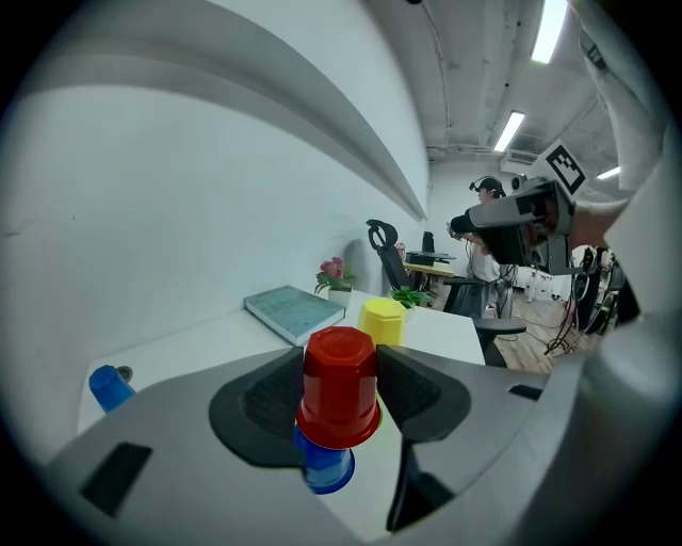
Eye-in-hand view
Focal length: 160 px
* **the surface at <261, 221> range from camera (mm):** 440
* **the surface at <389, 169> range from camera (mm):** 1066
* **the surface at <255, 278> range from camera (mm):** 456
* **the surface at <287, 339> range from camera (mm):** 319
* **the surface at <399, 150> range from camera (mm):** 974
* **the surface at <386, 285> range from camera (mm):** 1737
